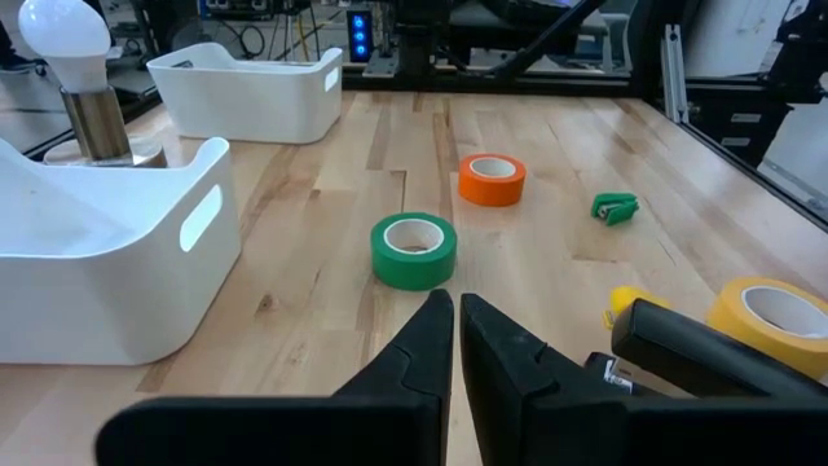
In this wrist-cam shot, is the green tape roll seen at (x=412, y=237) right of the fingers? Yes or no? No.
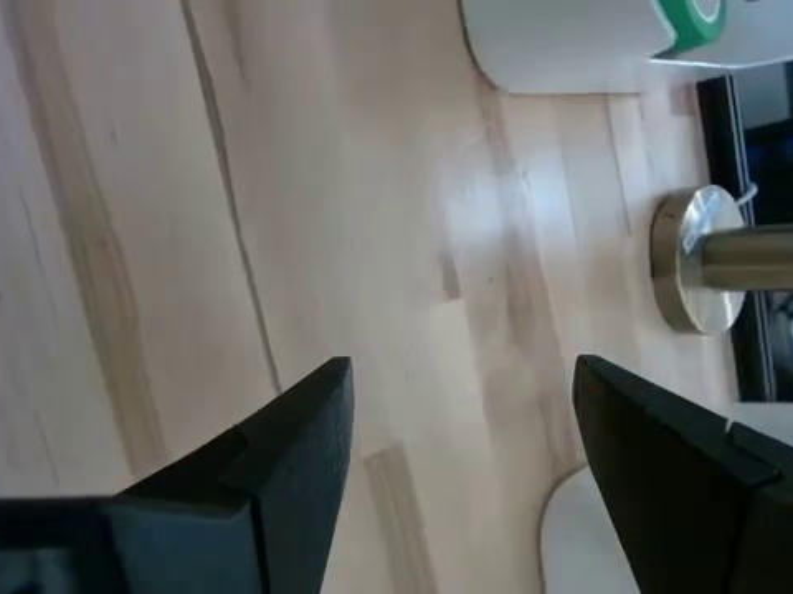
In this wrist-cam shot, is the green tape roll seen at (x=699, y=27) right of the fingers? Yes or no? Yes.
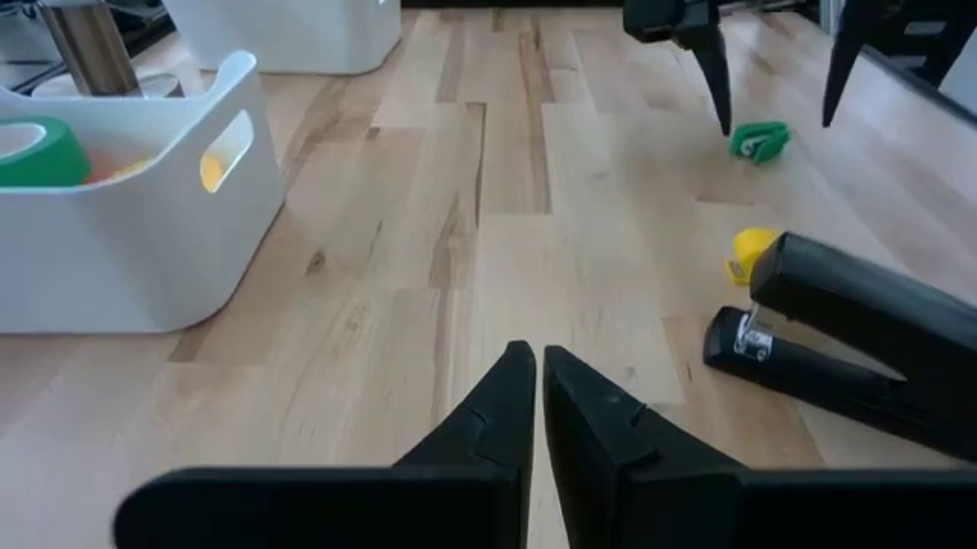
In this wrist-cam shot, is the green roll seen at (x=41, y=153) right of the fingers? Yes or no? No.
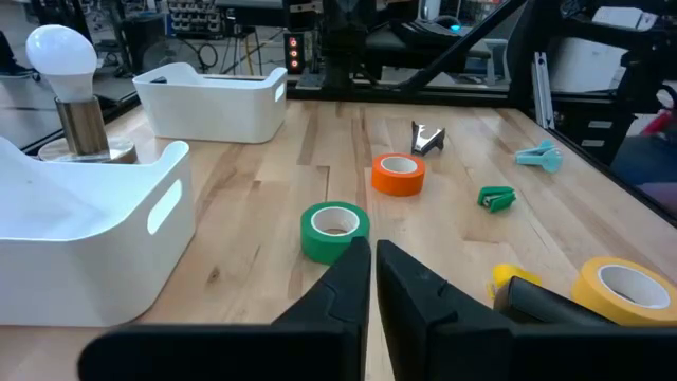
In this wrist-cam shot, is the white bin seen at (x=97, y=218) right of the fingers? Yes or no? No.
